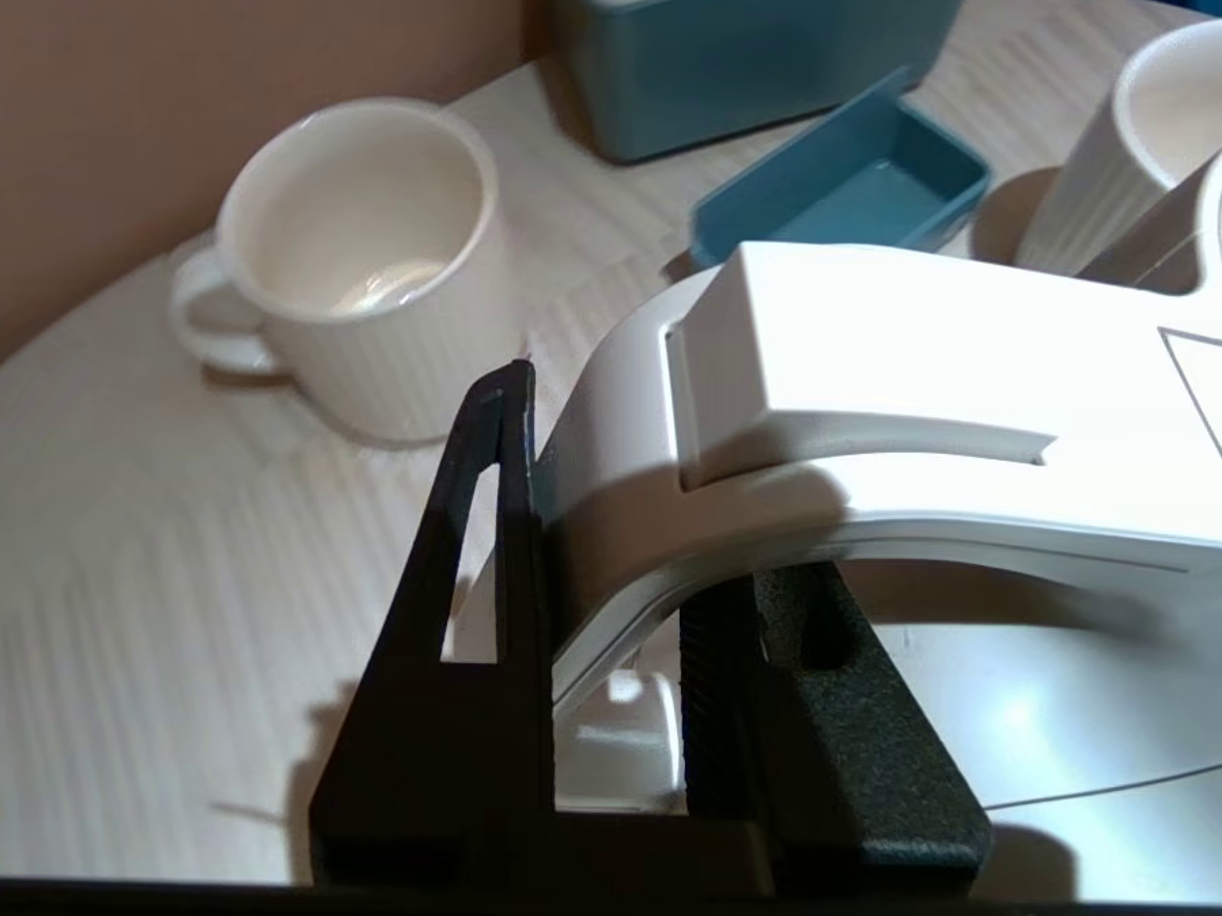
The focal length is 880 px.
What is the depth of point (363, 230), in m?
0.346
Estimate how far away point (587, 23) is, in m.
0.357
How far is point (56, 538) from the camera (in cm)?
35.4
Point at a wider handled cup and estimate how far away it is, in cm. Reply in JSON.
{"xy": [350, 265], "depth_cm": 35.6}
